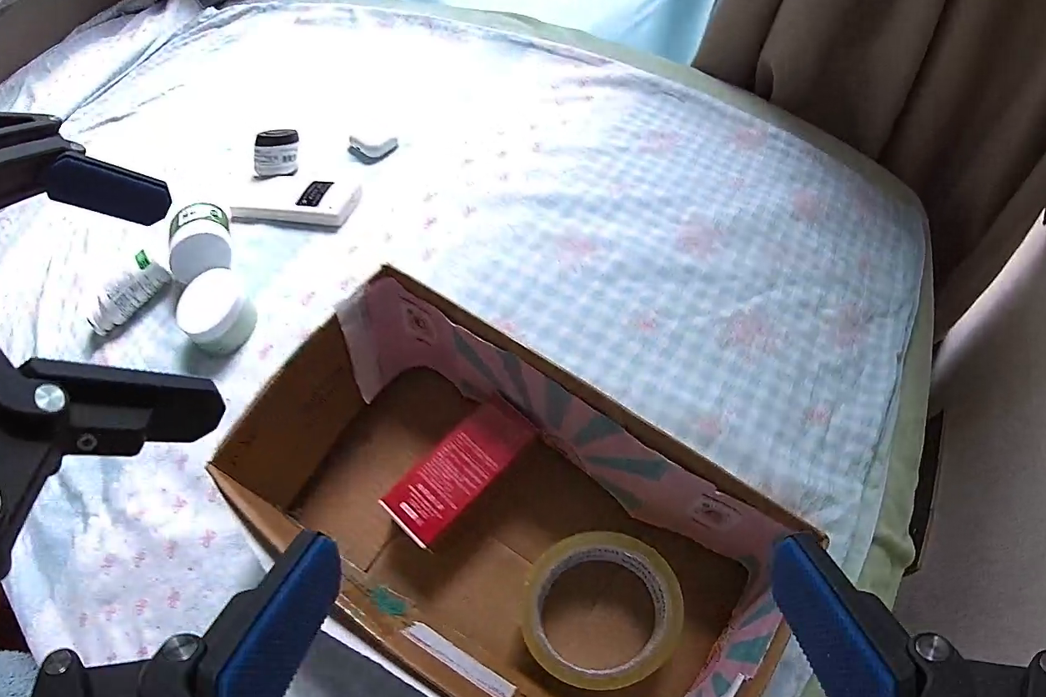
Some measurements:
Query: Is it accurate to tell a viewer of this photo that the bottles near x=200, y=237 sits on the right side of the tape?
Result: no
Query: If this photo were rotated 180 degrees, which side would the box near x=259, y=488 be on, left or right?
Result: right
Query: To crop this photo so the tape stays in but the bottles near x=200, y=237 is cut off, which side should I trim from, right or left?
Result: left
